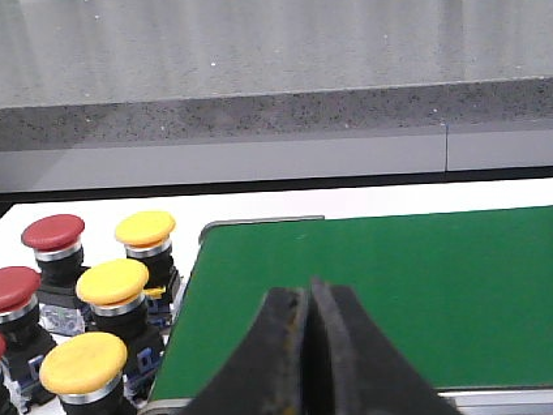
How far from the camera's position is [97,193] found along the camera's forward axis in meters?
0.64

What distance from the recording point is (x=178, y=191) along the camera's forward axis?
2.054 ft

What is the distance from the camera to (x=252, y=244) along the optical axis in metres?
0.38

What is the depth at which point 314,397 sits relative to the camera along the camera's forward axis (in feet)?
0.35

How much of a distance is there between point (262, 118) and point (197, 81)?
8.7 cm

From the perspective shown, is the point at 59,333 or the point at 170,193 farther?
the point at 170,193

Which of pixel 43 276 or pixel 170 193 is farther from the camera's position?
pixel 170 193

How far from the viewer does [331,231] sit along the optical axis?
38.7 centimetres

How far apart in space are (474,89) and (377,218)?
0.21 meters

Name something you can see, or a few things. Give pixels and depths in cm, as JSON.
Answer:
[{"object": "green conveyor belt", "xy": [461, 291], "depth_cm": 32.1}]

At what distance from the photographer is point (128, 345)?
36.1 cm

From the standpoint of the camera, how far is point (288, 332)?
0.307 ft

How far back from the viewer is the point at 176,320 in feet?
1.06

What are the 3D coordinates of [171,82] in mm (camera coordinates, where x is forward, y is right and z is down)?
(621, -101, -120)

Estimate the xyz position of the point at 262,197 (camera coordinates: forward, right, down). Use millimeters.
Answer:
(596, -13, -9)

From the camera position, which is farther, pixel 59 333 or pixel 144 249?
pixel 59 333

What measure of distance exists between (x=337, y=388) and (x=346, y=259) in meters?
0.28

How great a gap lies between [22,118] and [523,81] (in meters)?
0.45
